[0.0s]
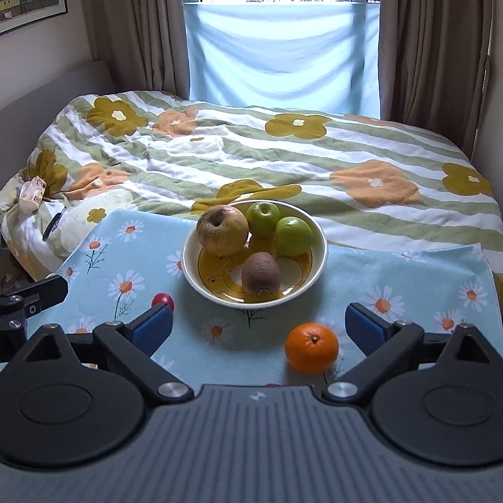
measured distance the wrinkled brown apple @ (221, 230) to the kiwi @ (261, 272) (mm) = 78
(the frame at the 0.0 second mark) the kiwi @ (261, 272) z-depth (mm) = 345
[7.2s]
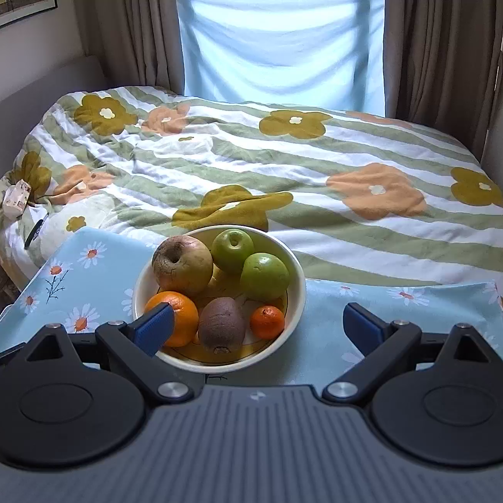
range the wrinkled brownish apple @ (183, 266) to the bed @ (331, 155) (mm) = 731
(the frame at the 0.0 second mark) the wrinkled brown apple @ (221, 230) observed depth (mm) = 372
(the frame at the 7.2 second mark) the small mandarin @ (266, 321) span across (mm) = 36
